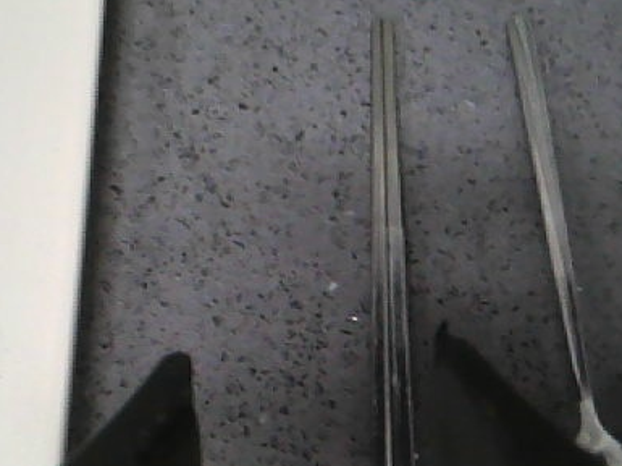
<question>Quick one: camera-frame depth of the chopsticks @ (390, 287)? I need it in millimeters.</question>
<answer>247mm</answer>
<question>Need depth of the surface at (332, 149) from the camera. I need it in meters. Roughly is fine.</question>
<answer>0.26m</answer>
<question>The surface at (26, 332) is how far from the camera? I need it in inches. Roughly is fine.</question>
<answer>10in</answer>
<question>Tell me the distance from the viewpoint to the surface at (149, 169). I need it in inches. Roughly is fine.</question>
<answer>10in</answer>
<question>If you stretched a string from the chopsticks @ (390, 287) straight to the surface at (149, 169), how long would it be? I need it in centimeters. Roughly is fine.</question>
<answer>9cm</answer>
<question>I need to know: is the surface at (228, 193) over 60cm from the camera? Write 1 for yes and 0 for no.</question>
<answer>0</answer>
